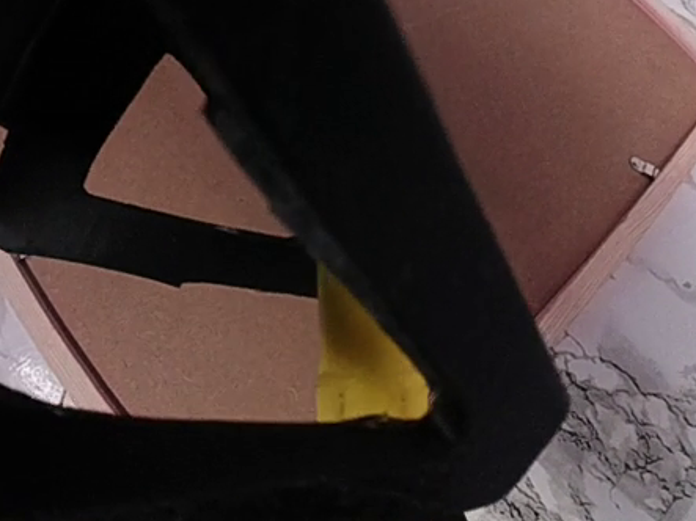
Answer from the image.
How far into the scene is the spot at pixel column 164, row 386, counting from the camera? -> It's roughly 9.3 inches from the lens.
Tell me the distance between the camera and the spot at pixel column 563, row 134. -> Maybe 11.0 inches.
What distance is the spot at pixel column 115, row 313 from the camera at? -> Roughly 9.6 inches from the viewpoint.
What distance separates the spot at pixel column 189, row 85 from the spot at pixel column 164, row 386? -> About 6.2 inches apart.
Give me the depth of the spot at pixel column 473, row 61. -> Its depth is about 11.3 inches.
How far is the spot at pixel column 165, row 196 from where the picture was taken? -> 10.1 inches.
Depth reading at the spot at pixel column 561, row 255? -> 10.4 inches or so.
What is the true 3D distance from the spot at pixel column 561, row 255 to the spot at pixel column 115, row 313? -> Around 8.8 inches.
